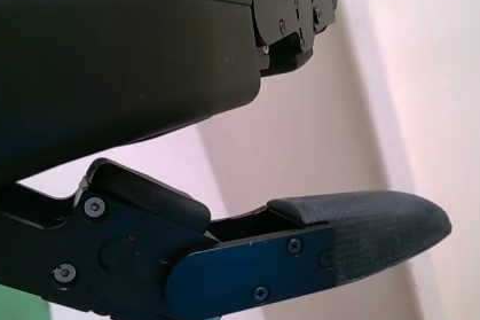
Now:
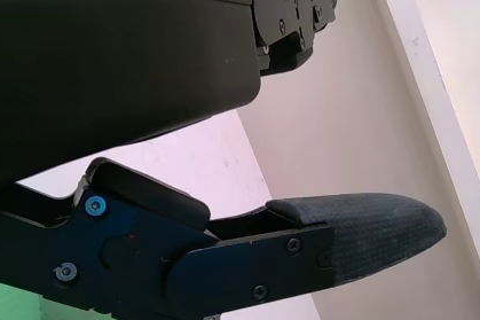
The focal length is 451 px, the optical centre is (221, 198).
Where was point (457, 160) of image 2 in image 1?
[391, 147]
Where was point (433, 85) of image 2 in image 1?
[374, 73]
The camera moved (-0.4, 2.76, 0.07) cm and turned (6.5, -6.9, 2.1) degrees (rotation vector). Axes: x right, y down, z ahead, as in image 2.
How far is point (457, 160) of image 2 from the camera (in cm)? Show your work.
In image 1: (391, 147)
Lens distortion: small
Without the rotation = (391, 147) rotated by (-6.5, 6.9, -2.1) degrees = (454, 190)
Disparity in y = 190 − 160 = 30 px
Pixels from centre = 190 − 198 = -8 px
Depth = (focal length × move down − pixels from centre × move ahead) / disparity = (451 × 2.76 − (-8) × 0.07) / 30 = (1244.76 − (-0.56)) / 30 = 1245.32 / 30 = 41.5 cm
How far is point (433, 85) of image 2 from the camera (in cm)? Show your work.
In image 1: (374, 73)
Lens distortion: small
Without the rotation = (374, 73) rotated by (-6.5, 6.9, -2.1) degrees = (429, 115)
Disparity in y = 115 − 85 = 30 px
Pixels from centre = 115 − 198 = -83 px
Depth = (focal length × move down − pixels from centre × move ahead) / disparity = (451 × 2.76 − (-83) × 0.07) / 30 = (1244.76 − (-5.81)) / 30 = 1250.57 / 30 = 41.7 cm
